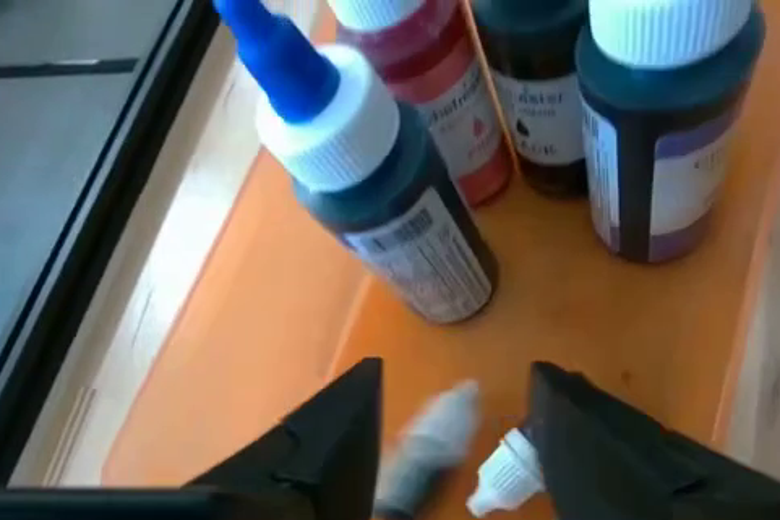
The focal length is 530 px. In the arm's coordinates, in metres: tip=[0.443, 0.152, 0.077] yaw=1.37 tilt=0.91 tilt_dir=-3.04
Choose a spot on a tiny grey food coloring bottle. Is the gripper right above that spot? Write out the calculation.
Tiny grey food coloring bottle: pixel (430, 446)
Spot straight below the gripper: (507, 431)
Gap right in the image ≈ -0.025 m
Gap up in the image ≈ 0.000 m
Image right, in the arm's axes = (cos(yaw), sin(yaw)) = (cos(1.37), sin(1.37)) = (0.199, 0.980)
Image up, in the arm's axes = (-sin(yaw), cos(yaw)) = (-0.980, 0.199)
Move = gap right × image right + gap up × image up = -0.025 × (0.199, 0.980) + 0.000 × (-0.980, 0.199) = (-0.005, -0.025) m
Target = tip + move = (0.443, 0.152) + (-0.005, -0.025) = (0.438, 0.127) m
Length of the move = √((-0.005)² + (-0.025)²) = 0.025 m
Lined up (within 0.02 m)? 0.025 ≥ 0.02, so no
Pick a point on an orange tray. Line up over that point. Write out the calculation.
Orange tray: pixel (245, 258)
Spot straight below the gripper: (507, 431)
Gap right in the image ≈ -0.109 m
Gap up in the image ≈ 0.087 m
Image right, in the arm's axes = (cos(yaw), sin(yaw)) = (cos(1.37), sin(1.37)) = (0.199, 0.980)
Image up, in the arm's axes = (-sin(yaw), cos(yaw)) = (-0.980, 0.199)
Move = gap right × image right + gap up × image up = -0.109 × (0.199, 0.980) + 0.087 × (-0.980, 0.199) = (-0.107, -0.090) m
Target = tip + move = (0.443, 0.152) + (-0.107, -0.090) = (0.336, 0.062) m
Length of the move = √((-0.107)² + (-0.090)²) = 0.140 m
Lined up already (within 0.02 m)? 0.140 ≥ 0.02, so no
